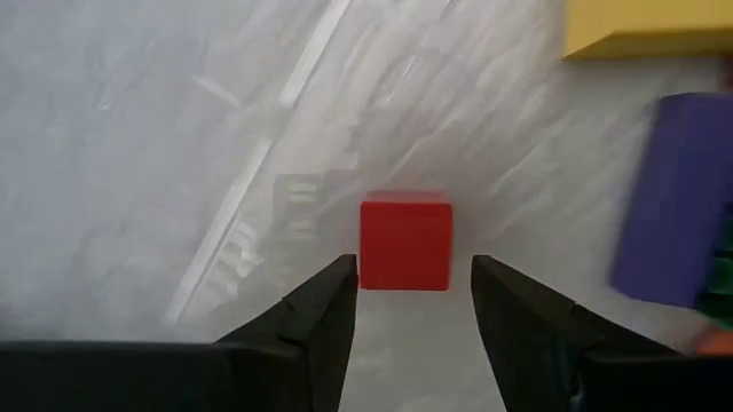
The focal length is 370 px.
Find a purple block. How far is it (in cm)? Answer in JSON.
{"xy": [678, 212], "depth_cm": 13.0}
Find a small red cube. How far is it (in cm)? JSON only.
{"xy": [403, 243], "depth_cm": 12.1}
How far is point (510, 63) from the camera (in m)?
0.136
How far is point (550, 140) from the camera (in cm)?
14.1
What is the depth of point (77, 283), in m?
0.159
